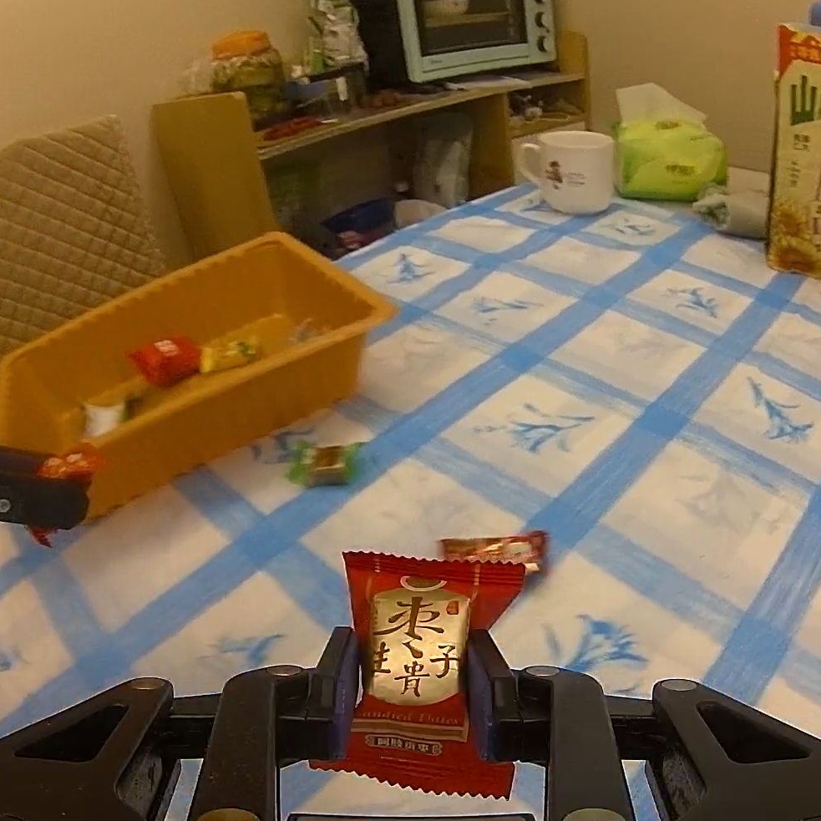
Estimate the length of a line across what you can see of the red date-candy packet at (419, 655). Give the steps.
Real size ≈ 5.4 cm
Edge pixels: (410, 787), (427, 560)
Apparent size = √((427 − 410)² + (787 − 560)²) = 228 px
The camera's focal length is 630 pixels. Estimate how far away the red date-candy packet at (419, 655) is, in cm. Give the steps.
Depth = focal length × real size ÷ apparent size = 630 × 5.4 ÷ 228 = 14.9 cm
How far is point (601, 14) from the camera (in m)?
1.06
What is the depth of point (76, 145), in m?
0.82
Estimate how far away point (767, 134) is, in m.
0.98
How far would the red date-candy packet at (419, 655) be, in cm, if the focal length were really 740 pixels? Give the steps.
Depth = focal length × real size ÷ apparent size = 740 × 5.4 ÷ 228 = 17.5 cm
